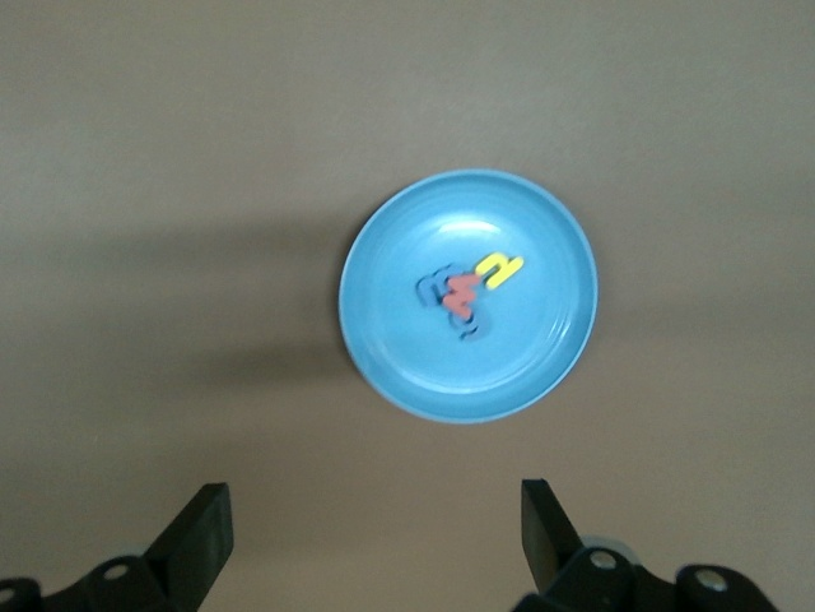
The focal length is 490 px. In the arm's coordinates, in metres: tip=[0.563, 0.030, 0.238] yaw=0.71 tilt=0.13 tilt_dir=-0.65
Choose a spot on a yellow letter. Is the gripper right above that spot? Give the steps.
Yellow letter: at (497, 270)
Spot straight below the gripper: (385, 312)
Gap right in the picture ≈ 0.088 m
Gap up in the picture ≈ 0.032 m
Picture right, in the arm's axes = (cos(yaw), sin(yaw)) = (cos(0.71), sin(0.71)) = (0.758, 0.652)
Picture up, in the arm's axes = (-sin(yaw), cos(yaw)) = (-0.652, 0.758)
Move = gap right × picture right + gap up × picture up = 0.088 × (0.758, 0.652) + 0.032 × (-0.652, 0.758) = (0.046, 0.082) m
New position = tip + move = (0.563, 0.030) + (0.046, 0.082) = (0.609, 0.112) m
Distance to move = √(0.046² + 0.082²) = 0.094 m
Lined up (within 0.02 m)? 0.094 ≥ 0.02, so no
